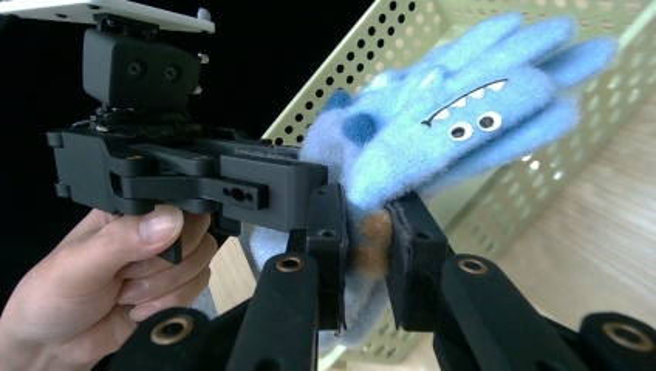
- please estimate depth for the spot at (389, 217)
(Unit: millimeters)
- 87 mm or so.
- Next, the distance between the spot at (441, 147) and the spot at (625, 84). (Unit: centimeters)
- Estimated: 17.3 cm.
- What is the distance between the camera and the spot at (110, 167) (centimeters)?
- Maybe 12.7 cm.
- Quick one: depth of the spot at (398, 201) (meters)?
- Roughly 0.086 m from the viewpoint.
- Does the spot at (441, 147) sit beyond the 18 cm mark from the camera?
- No
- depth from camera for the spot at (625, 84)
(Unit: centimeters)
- It's 18.0 cm away.
